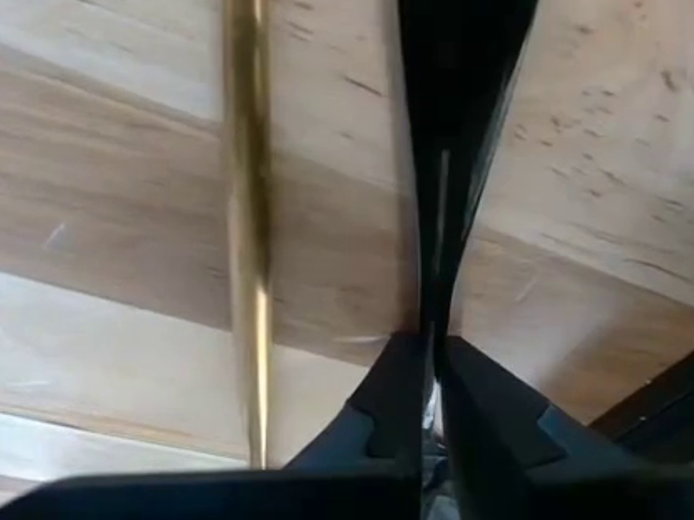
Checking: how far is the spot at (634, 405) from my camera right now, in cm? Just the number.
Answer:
10.8
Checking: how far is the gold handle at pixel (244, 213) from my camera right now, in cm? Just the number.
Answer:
7.4
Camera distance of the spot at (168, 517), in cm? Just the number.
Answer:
3.6
